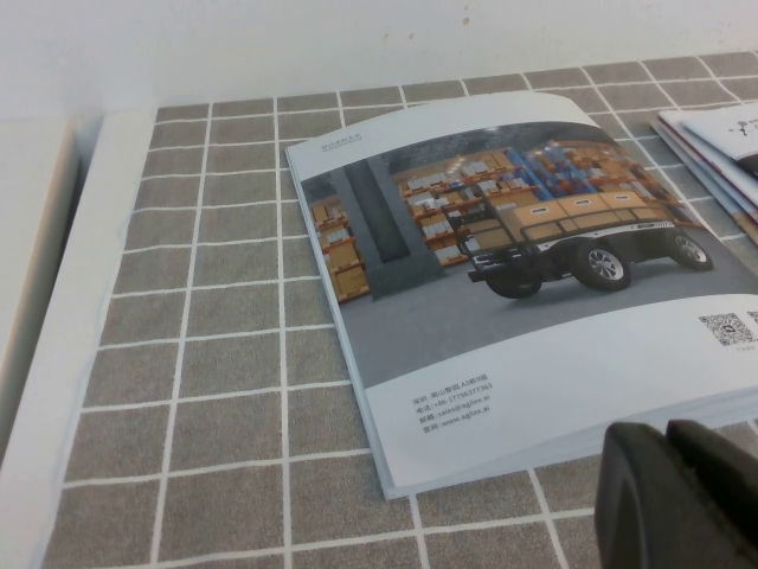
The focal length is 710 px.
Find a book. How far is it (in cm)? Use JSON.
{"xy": [588, 308], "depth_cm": 32.9}
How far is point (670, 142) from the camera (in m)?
0.48
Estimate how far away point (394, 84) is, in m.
0.57
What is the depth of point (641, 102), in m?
0.54
